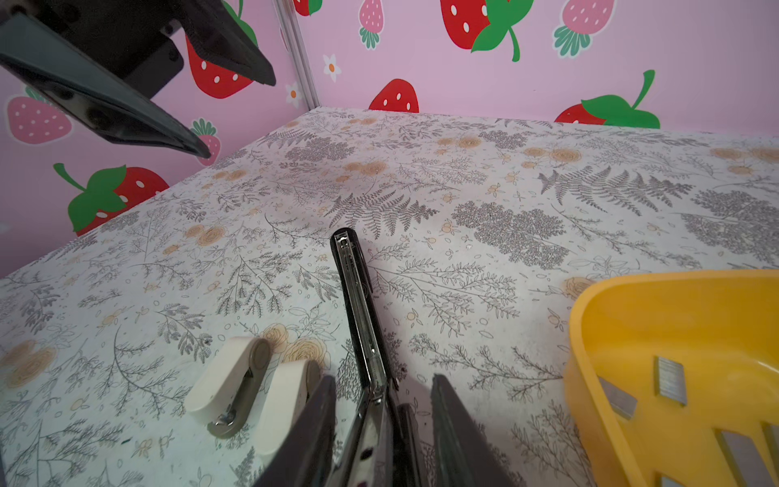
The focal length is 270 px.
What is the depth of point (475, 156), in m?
0.44
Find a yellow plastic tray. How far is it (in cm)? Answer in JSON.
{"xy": [696, 318], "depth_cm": 17.5}
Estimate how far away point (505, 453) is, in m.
0.17
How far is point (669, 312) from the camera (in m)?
0.17
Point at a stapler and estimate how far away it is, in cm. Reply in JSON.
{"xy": [220, 398], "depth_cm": 18.7}
